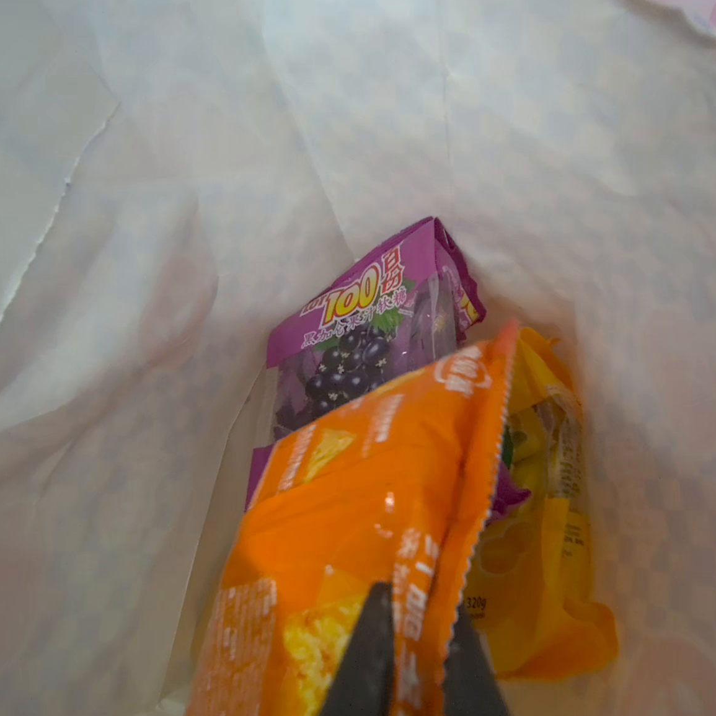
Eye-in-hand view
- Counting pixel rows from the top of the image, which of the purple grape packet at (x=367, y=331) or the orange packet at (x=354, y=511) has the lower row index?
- the purple grape packet
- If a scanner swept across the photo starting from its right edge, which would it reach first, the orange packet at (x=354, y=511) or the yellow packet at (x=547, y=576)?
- the yellow packet
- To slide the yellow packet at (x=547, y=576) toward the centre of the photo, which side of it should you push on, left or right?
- right
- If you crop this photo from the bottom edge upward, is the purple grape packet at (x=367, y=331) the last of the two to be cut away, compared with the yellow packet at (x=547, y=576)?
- yes
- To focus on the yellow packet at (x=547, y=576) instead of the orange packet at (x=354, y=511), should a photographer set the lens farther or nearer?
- farther
